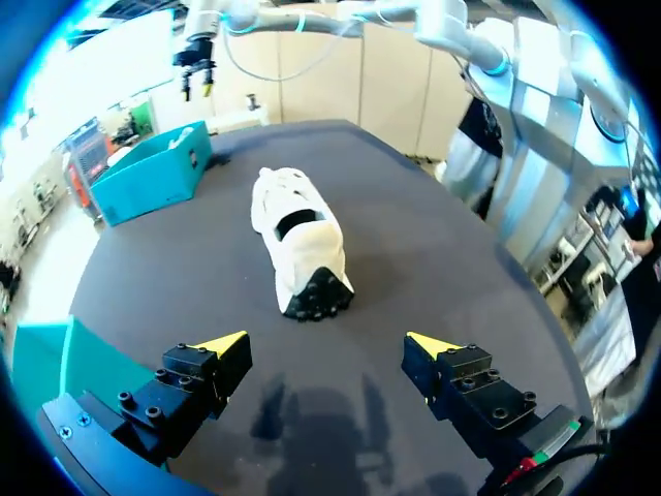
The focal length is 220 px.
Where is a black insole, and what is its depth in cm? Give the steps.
Position in the image: (302, 214)
Endpoints: (275, 232), (314, 211)
Span in the image = sqrt((314 - 275)**2 + (232 - 211)**2) = 44 px
Real span ~ 4.8 cm
Distance from the camera = focal length * real span / span in the image = 220 * 4.8 / 44 = 24.0 cm
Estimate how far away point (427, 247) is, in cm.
34.6
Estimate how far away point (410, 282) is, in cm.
29.5
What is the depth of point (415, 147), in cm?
236.1
